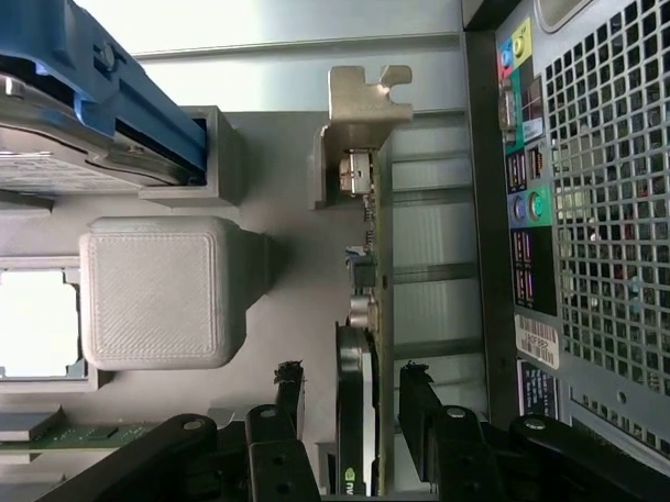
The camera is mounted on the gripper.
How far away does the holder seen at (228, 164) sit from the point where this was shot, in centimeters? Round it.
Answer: 19 cm.
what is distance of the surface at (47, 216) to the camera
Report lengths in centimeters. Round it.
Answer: 21 cm.
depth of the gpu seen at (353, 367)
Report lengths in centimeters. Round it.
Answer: 15 cm.
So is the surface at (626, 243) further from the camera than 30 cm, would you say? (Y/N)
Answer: N.
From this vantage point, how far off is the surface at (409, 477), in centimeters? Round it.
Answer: 23 cm.
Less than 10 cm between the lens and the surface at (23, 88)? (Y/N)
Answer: Y.
